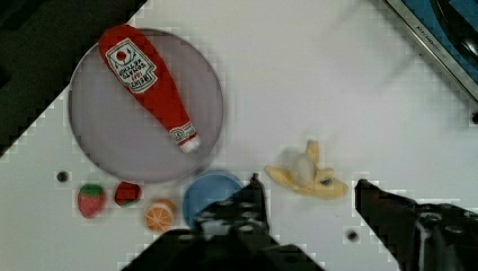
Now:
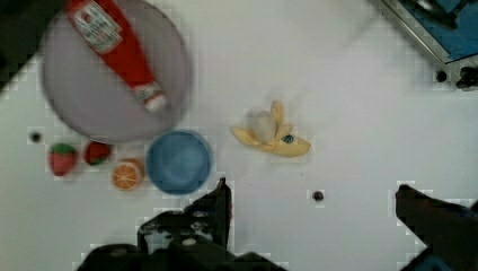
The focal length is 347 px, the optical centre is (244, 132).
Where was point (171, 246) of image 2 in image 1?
on the gripper
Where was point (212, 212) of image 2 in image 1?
on the gripper
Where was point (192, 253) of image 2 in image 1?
on the gripper
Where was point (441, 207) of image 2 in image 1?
on the gripper
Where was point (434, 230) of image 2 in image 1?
on the gripper
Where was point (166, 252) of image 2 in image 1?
on the gripper
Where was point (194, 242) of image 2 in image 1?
on the gripper
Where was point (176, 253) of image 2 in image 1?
on the gripper
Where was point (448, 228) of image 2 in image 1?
on the gripper
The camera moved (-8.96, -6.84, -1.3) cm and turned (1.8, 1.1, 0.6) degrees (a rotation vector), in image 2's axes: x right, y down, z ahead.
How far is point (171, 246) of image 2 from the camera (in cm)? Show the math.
In image 1: it moves with the camera, so can't triangulate
Estimated depth ≈ 10.1 cm
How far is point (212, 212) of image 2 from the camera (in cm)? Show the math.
In image 1: it moves with the camera, so can't triangulate
Estimated depth ≈ 12.3 cm
